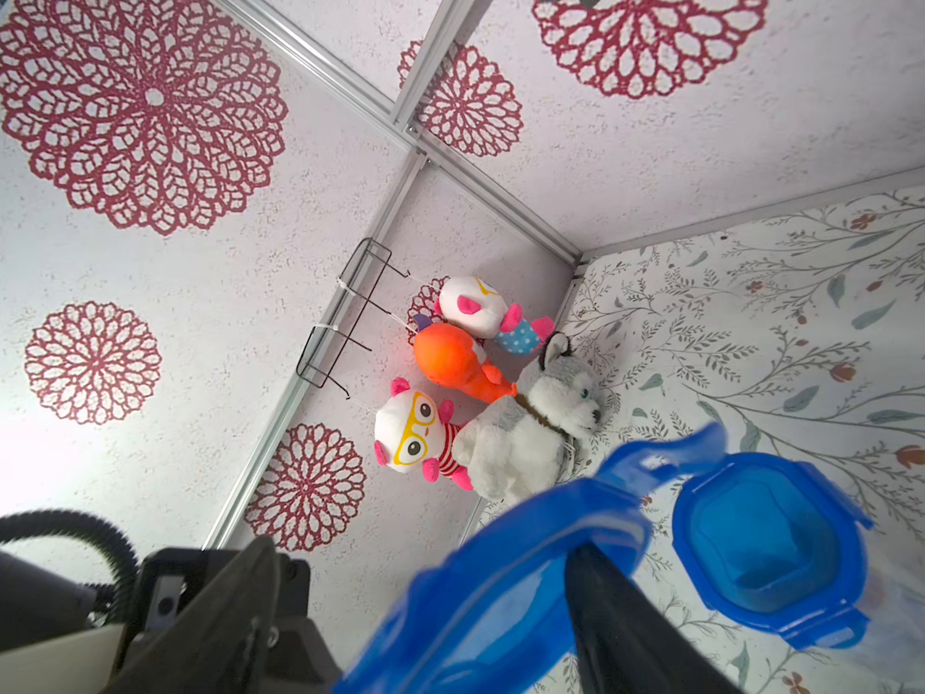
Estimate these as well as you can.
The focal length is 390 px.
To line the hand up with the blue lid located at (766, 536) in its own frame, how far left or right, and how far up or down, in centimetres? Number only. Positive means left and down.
[-18.2, 9.1]
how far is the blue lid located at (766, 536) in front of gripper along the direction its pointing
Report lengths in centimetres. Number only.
7.9
